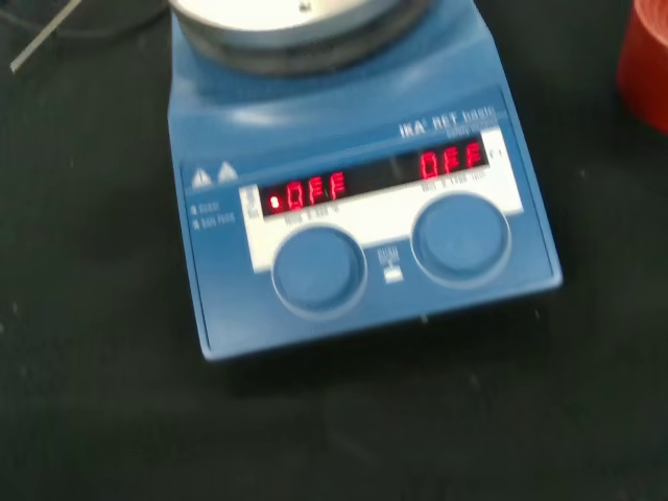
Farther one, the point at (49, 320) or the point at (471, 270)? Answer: The point at (49, 320)
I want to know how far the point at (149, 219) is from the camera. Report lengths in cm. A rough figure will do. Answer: Approximately 35 cm
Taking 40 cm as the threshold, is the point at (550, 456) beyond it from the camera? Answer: No
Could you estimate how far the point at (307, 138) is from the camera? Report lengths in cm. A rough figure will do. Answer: Approximately 30 cm
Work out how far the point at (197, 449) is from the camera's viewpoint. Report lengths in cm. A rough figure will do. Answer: Approximately 28 cm
